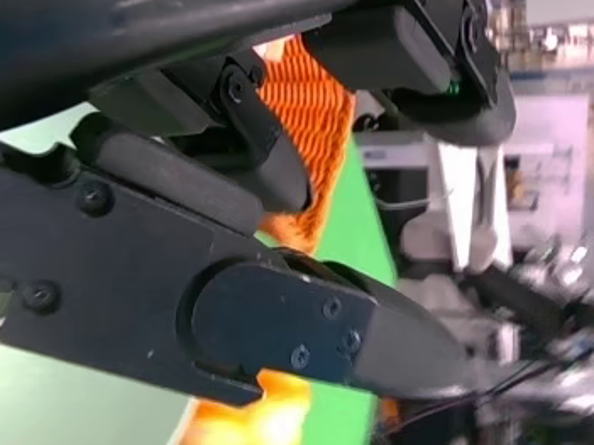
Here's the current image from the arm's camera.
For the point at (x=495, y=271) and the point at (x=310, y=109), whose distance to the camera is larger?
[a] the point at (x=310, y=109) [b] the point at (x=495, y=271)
b
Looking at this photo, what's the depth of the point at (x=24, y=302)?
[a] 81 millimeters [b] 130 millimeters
a
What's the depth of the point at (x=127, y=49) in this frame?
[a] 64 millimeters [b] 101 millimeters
a
